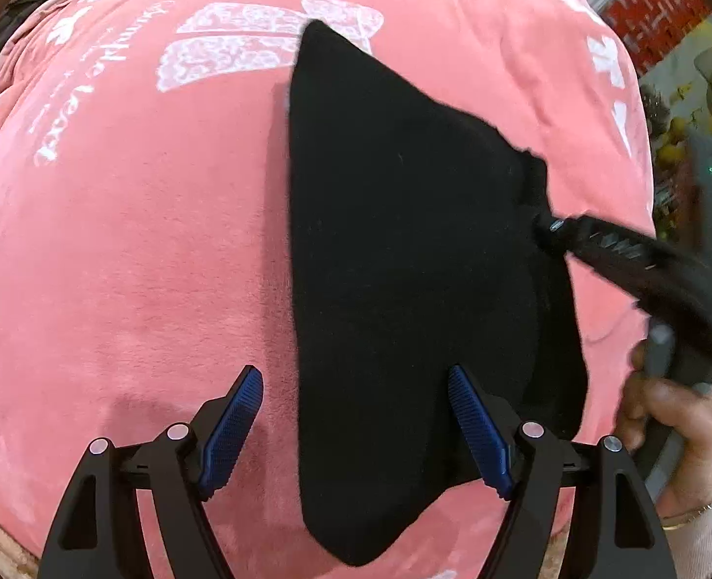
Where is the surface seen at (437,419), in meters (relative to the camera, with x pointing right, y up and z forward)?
(0.038, -0.062, 0.132)

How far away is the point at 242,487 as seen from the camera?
11.5 centimetres

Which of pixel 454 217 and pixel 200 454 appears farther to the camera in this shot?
pixel 454 217

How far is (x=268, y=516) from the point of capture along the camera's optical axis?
116 mm

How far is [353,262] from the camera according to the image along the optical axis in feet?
0.46

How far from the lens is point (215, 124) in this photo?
0.490 feet

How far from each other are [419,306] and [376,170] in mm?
72

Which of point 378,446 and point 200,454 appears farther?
point 378,446

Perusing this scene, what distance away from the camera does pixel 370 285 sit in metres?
0.14

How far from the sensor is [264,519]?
0.12 meters

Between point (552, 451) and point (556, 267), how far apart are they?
0.14 meters

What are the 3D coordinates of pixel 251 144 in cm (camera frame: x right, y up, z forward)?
(-6.0, 8.2, 15.3)

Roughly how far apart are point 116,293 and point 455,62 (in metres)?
0.41

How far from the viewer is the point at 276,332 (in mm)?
135

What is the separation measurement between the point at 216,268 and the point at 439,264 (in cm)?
10.7

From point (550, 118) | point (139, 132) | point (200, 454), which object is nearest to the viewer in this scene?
point (200, 454)

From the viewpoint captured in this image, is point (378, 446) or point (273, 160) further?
point (273, 160)

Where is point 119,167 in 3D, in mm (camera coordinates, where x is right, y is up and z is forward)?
(-140, 72, 128)

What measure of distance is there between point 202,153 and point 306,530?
0.695 ft

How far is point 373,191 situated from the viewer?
14.7 centimetres

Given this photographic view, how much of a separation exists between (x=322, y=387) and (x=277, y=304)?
0.141 ft

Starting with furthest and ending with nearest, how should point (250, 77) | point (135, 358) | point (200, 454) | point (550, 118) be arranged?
point (550, 118)
point (250, 77)
point (135, 358)
point (200, 454)

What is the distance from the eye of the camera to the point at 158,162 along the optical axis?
0.442 feet
